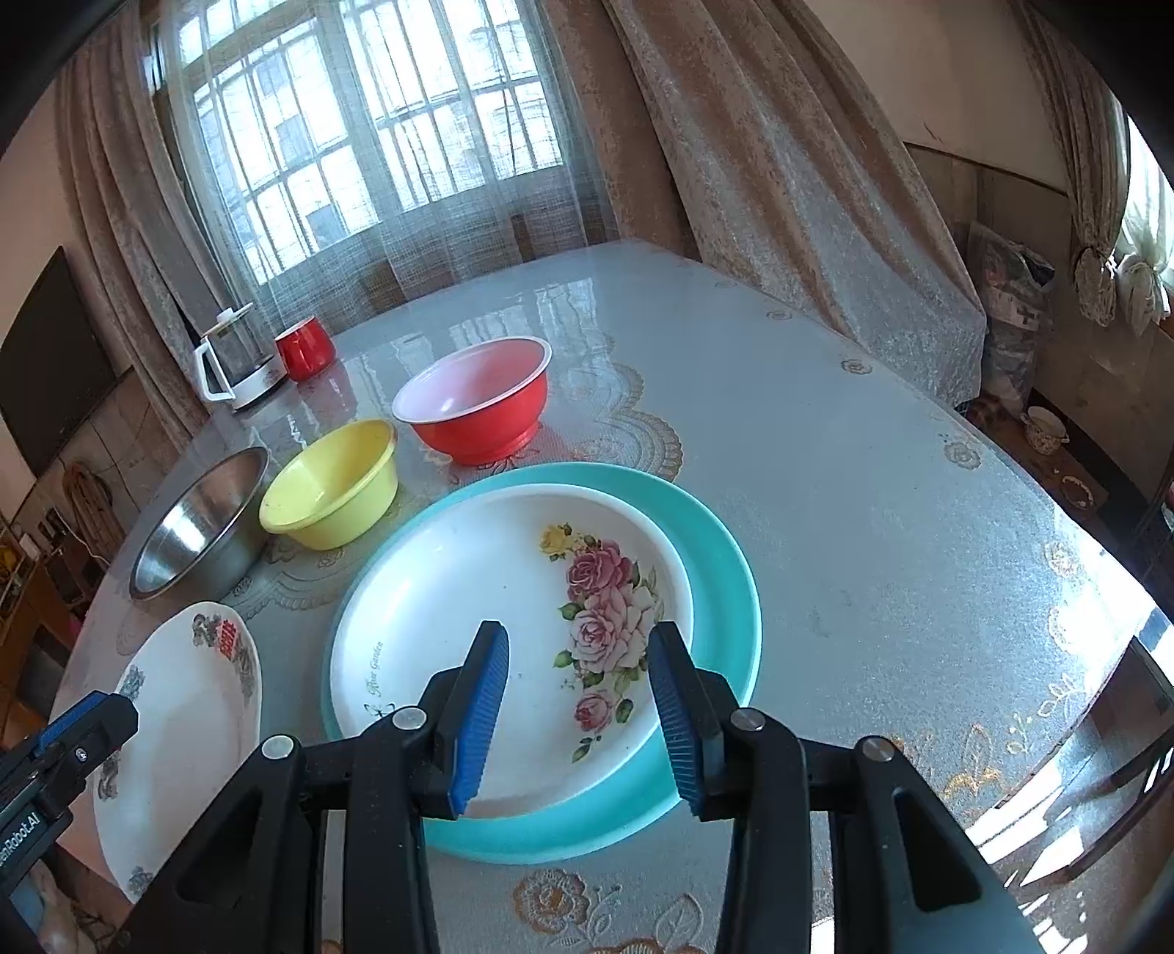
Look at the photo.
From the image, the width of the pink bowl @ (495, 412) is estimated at 3.5 inches.
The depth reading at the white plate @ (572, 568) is 8.1 inches.
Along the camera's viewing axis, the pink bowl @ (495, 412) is 10.2 inches out.
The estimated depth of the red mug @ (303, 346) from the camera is 22.6 inches.
